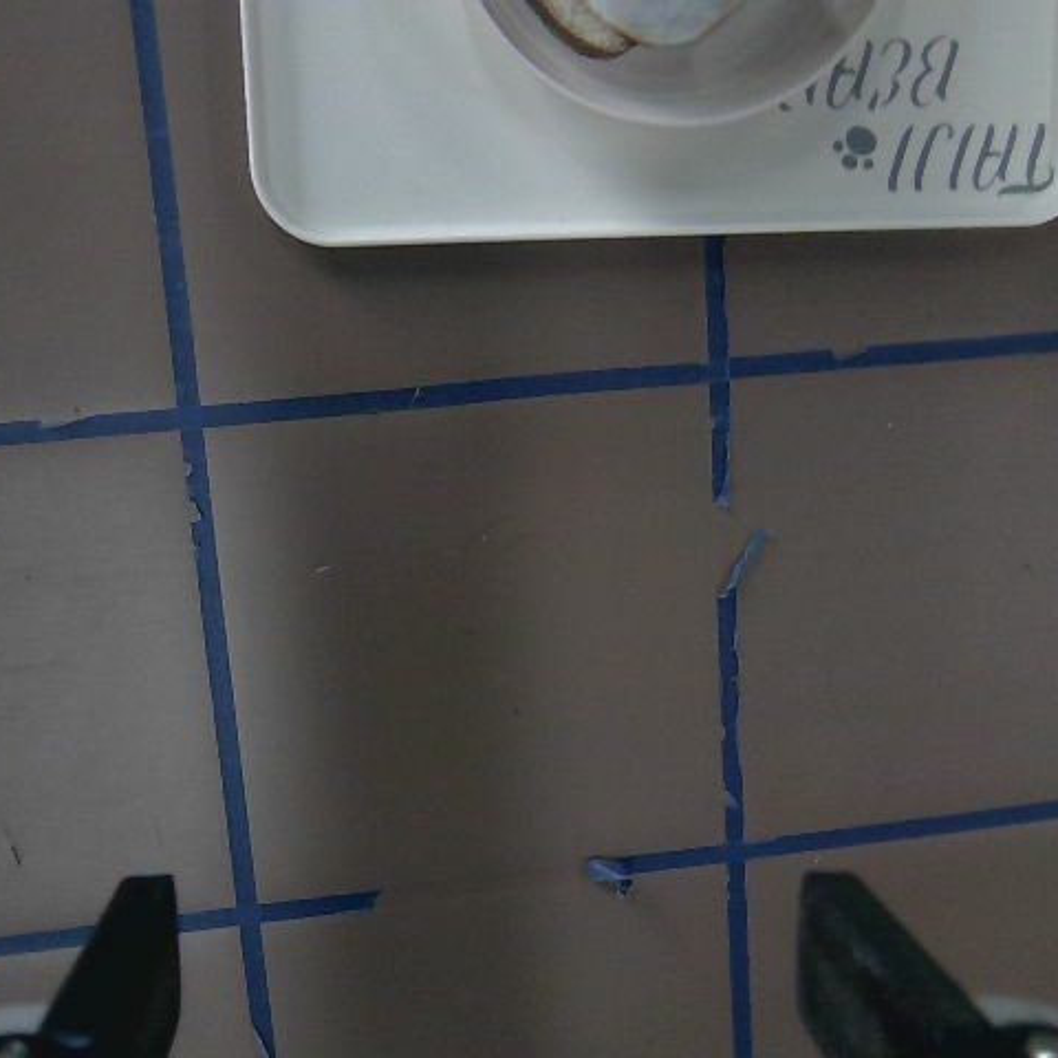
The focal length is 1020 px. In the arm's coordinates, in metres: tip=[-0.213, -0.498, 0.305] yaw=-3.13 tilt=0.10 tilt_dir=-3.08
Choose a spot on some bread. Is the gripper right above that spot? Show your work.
Bread: pixel (598, 38)
Where the gripper would land: (363, 587)
Gap right in the image ≈ 0.107 m
Gap up in the image ≈ 0.237 m
Image right, in the arm's axes = (cos(yaw), sin(yaw)) = (cos(-3.13), sin(-3.13)) = (-1.000, -0.012)
Image up, in the arm's axes = (-sin(yaw), cos(yaw)) = (0.012, -1.000)
Move = gap right × image right + gap up × image up = 0.107 × (-1.000, -0.012) + 0.237 × (0.012, -1.000) = (-0.104, -0.238) m
Target = tip + move = (-0.213, -0.498) + (-0.104, -0.238) = (-0.317, -0.736) m
Distance to move = √((-0.104)² + (-0.238)²) = 0.260 m
Lined up (within 0.02 m)? 0.260 ≥ 0.02, so no
